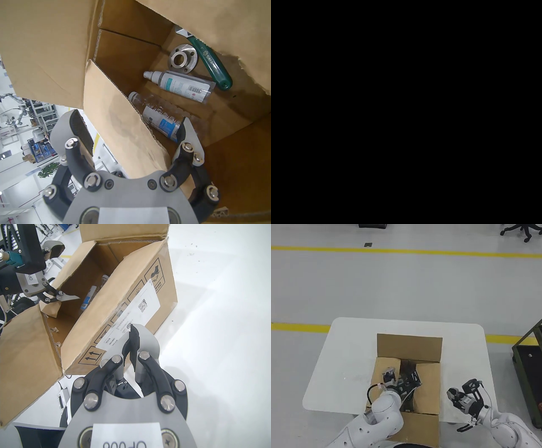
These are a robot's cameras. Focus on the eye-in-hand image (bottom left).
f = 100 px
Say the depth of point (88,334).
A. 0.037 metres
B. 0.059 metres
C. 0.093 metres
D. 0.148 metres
D. 0.148 metres
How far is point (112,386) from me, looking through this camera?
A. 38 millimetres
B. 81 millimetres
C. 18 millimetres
B. 81 millimetres
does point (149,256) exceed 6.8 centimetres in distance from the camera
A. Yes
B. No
A. Yes
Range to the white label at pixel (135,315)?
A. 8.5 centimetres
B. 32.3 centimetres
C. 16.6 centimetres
C. 16.6 centimetres
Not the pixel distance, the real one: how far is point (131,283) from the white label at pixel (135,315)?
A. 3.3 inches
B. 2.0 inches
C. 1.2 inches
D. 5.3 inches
B. 2.0 inches
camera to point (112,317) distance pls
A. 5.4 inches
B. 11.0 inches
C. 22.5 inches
A. 5.4 inches
